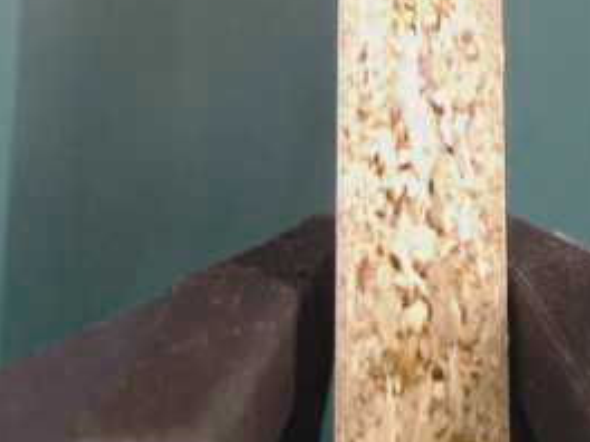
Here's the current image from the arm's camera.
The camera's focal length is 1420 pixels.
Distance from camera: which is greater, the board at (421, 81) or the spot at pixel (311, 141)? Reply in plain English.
Out of the board at (421, 81) and the spot at pixel (311, 141), the one further from the camera is the spot at pixel (311, 141).
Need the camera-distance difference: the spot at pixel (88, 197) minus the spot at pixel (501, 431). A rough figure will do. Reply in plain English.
With the spot at pixel (501, 431) set to zero depth, the spot at pixel (88, 197) sits at 0.04 meters.
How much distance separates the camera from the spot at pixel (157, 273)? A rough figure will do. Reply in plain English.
The range from the camera to the spot at pixel (157, 273) is 0.18 meters.
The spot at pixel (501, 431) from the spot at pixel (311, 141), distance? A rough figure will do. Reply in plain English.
Measured in 3D, the distance from the spot at pixel (501, 431) to the spot at pixel (311, 141) is 0.05 meters.
